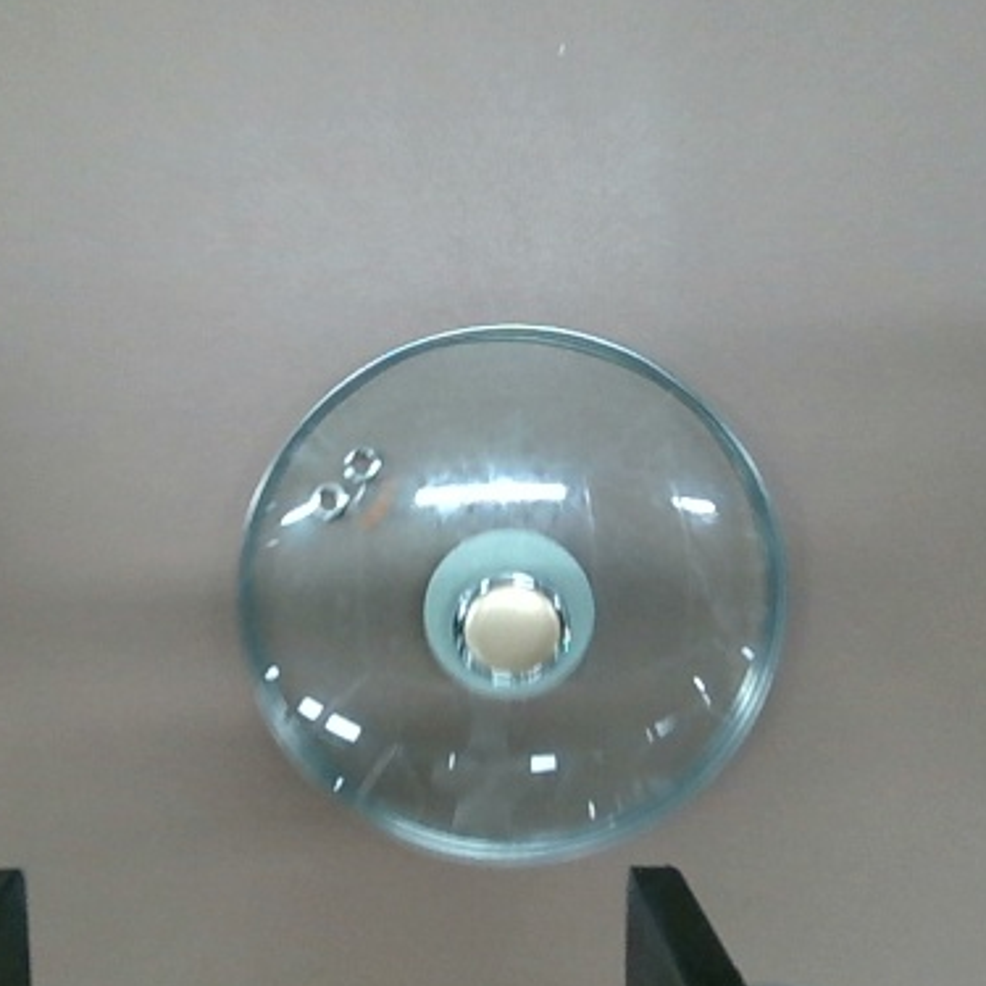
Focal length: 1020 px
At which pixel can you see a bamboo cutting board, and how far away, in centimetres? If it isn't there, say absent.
absent

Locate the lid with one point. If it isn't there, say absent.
(508, 624)

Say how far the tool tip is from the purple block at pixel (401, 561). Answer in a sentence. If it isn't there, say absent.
absent

